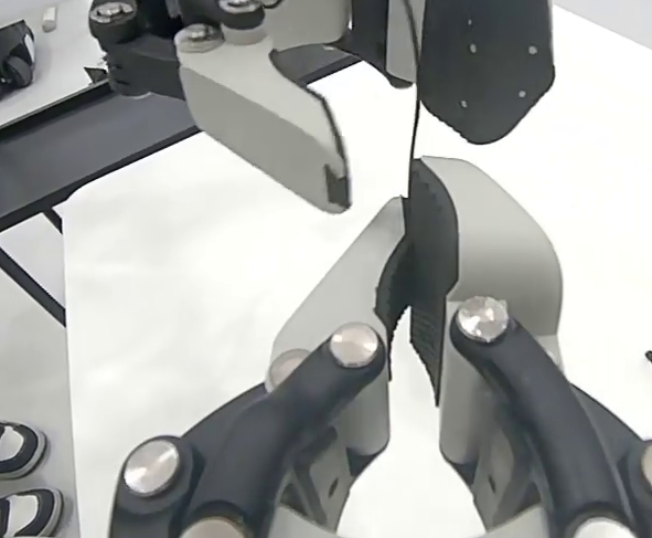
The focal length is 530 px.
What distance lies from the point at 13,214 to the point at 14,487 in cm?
42.5

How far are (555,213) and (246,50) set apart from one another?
1.023 feet

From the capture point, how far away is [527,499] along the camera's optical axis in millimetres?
72

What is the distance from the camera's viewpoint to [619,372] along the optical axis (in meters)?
0.30

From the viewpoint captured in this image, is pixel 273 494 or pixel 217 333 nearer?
pixel 273 494

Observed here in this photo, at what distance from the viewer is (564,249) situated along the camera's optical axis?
0.36 m

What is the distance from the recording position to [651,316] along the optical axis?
12.20 inches

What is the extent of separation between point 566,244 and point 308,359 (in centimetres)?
31.9

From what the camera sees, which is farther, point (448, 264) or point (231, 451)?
point (448, 264)

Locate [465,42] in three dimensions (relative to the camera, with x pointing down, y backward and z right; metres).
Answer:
(-0.055, -0.126, 0.033)

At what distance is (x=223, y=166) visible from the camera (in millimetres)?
519

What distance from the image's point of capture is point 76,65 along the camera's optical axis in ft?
6.05

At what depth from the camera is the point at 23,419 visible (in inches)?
42.42

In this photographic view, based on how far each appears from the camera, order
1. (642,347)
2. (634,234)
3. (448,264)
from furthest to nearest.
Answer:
1. (634,234)
2. (642,347)
3. (448,264)

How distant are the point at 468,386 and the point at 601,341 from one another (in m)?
0.27

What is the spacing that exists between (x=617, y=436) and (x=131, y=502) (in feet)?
0.20

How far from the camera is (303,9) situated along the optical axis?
16.0 centimetres

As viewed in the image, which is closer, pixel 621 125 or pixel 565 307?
pixel 565 307

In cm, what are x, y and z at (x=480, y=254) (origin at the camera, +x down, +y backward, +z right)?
(-0.1, -9.1, 2.6)

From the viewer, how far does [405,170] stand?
1.479 ft

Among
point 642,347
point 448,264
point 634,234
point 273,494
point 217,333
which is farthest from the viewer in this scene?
point 217,333

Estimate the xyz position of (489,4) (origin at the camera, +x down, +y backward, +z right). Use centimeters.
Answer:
(-6.0, -11.4, 3.6)

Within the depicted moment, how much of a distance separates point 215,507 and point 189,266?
1.280 ft
